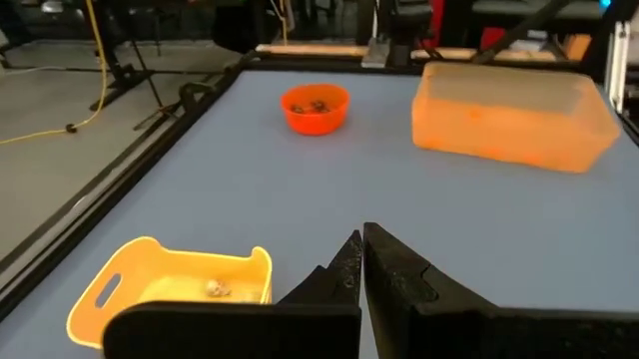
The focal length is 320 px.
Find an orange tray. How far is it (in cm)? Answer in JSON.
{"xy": [163, 274], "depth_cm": 34.0}
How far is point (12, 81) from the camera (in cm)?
303.7
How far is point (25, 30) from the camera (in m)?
3.48
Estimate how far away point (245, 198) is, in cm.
43.6
